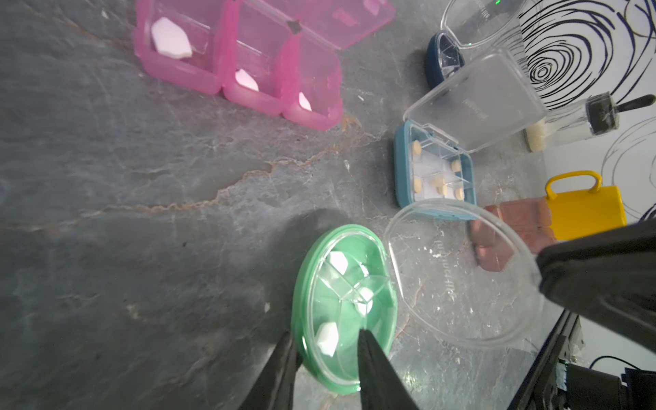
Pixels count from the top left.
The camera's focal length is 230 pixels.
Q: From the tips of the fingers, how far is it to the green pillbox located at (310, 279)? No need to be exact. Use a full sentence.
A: The distance from the fingertips to the green pillbox located at (310, 279) is 2 cm.
